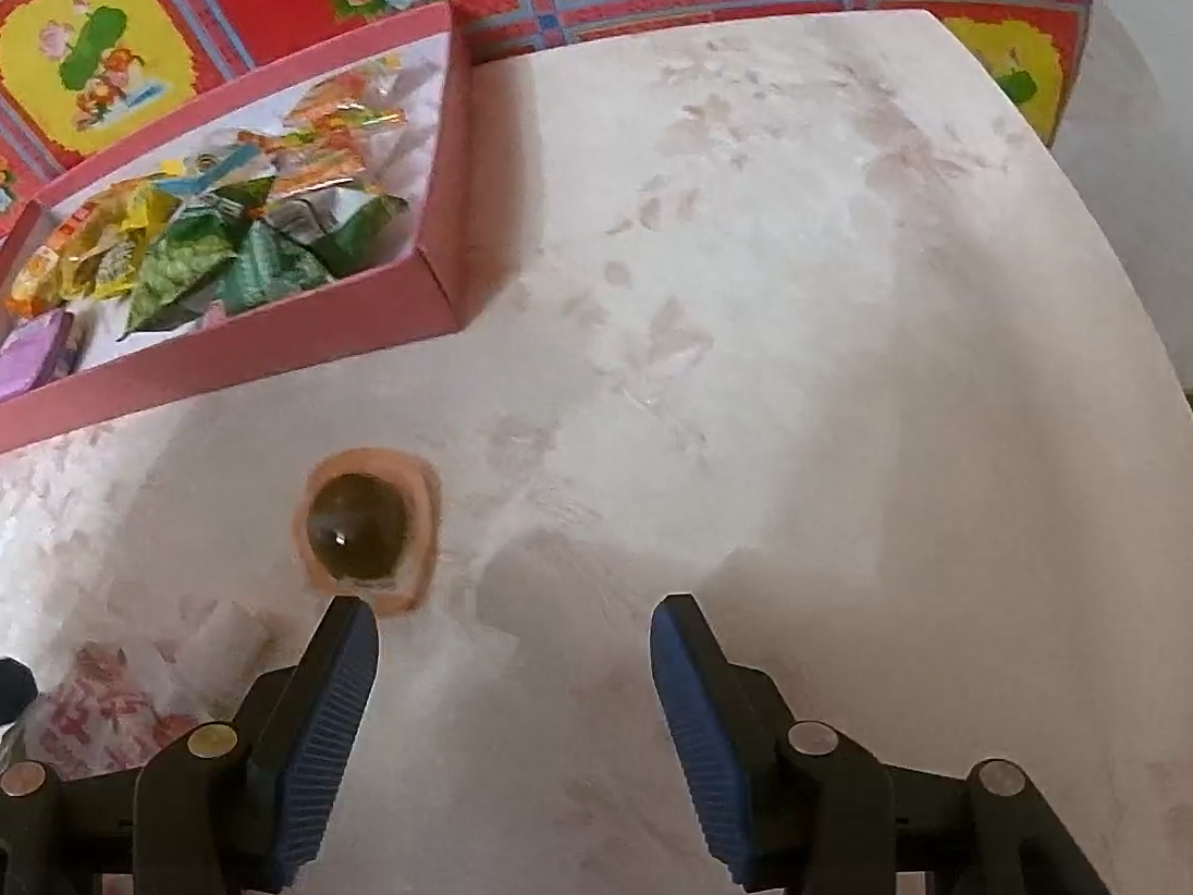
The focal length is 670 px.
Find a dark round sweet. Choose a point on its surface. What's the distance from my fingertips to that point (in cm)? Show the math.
Where the fingertips would meet: pixel (524, 620), depth ≈ 12.9 cm
Dark round sweet: pixel (355, 525), depth ≈ 15.4 cm
Ahead = object depth - fingertip depth = 15.4 - 12.9 = 2.5 cm
Right of the fingertips ≈ -4.0 cm
Down from the fingertips ≈ -1.5 cm
Total distance = √(ahead² + right² + down²) = √(2.5² + (-4.0)² + (-1.5)²) = 4.9 cm
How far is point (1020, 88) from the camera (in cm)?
24.8
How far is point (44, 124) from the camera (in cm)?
27.6
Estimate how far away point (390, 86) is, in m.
0.257
